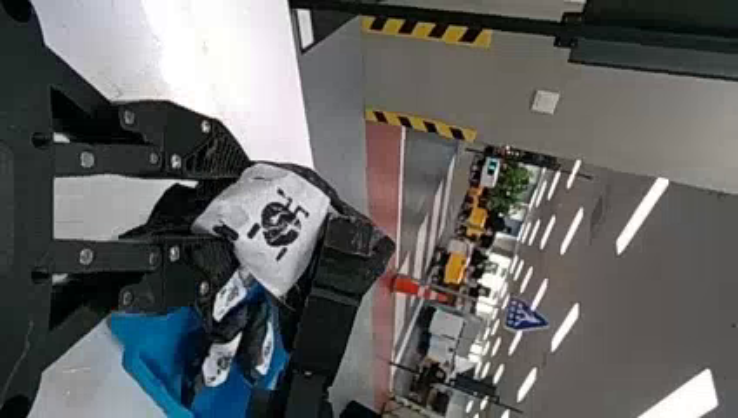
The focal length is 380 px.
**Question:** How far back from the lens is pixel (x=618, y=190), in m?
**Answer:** The depth is 4.93 metres.

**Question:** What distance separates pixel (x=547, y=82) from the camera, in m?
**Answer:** 2.06 metres.

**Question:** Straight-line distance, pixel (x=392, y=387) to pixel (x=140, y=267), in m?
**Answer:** 7.18 metres or so.

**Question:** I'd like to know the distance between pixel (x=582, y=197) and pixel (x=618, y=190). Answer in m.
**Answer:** Straight line: 1.46 metres.

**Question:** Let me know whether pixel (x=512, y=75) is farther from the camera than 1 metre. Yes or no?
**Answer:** Yes

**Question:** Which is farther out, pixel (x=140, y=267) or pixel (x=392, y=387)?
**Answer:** My answer is pixel (x=392, y=387).

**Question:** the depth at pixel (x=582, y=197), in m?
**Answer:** That's 6.36 metres.

